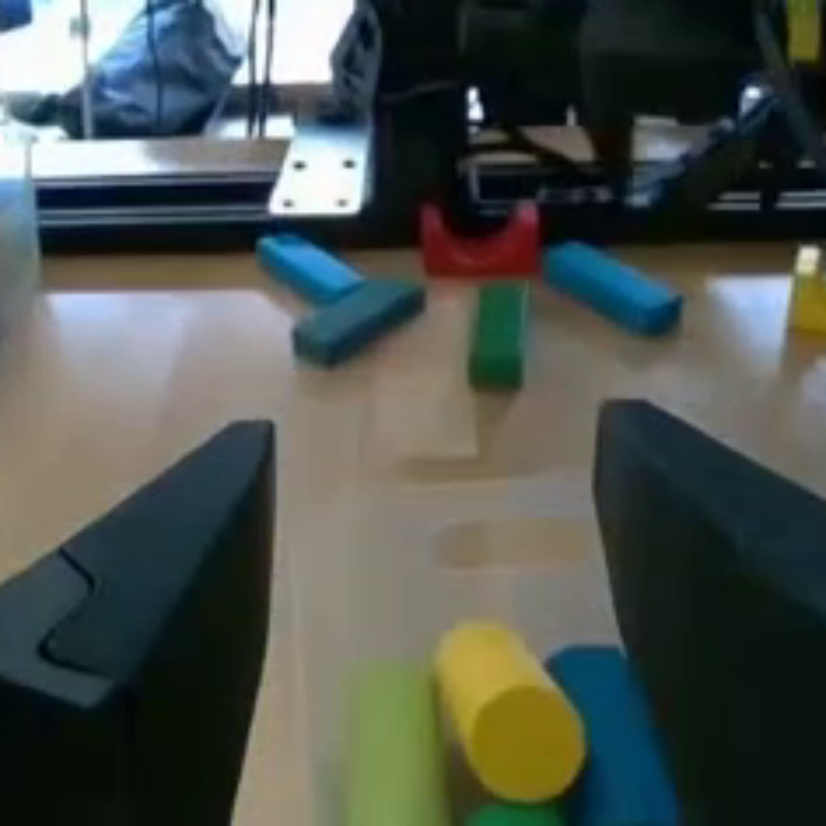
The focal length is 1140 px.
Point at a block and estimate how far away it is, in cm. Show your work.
Position in the image: (512, 719)
Opposite edges: (455, 737), (555, 687)
Apparent span = sqrt((555 - 455)^2 + (737 - 687)^2) = 112 px
Real span ≈ 2.8 cm
Distance = focal length * real span / apparent span = 1140 * 2.8 / 112 = 28.5 cm
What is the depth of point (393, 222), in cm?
63.6
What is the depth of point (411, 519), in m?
0.437
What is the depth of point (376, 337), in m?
0.557
